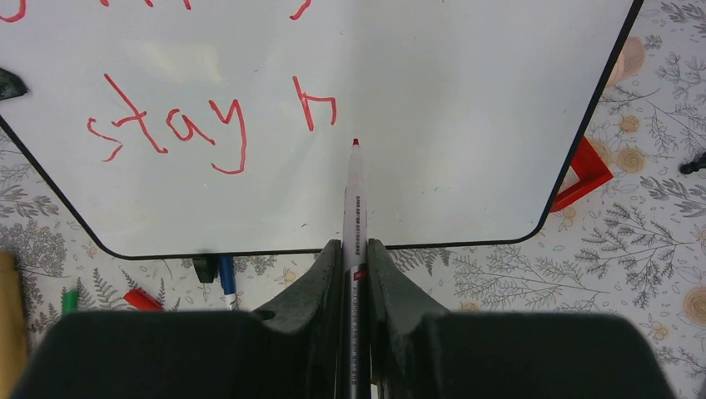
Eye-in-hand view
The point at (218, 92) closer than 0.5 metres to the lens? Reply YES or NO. YES
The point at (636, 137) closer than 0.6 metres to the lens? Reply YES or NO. YES
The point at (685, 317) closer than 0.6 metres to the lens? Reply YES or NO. YES
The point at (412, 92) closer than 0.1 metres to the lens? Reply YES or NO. NO
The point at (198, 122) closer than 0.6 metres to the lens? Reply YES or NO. YES
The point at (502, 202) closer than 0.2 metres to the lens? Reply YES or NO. NO
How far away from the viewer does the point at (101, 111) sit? approx. 0.247 metres
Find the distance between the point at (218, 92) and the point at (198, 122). approx. 0.030 metres
